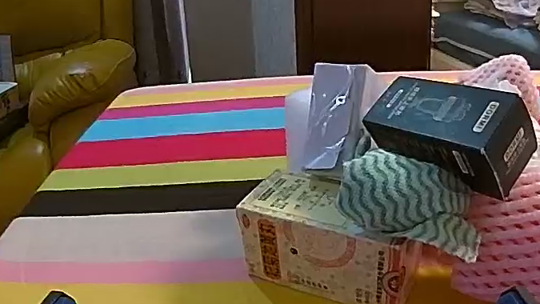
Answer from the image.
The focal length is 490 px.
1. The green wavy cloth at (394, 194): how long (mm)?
My estimate is 67 millimetres.
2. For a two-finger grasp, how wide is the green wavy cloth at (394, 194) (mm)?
Around 38 millimetres, I'd say.
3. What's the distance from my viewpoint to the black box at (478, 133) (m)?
0.226 metres, roughly.
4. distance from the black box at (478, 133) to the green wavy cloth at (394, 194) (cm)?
It's about 5.1 centimetres.
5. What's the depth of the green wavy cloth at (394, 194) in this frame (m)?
Roughly 0.235 metres from the viewpoint.
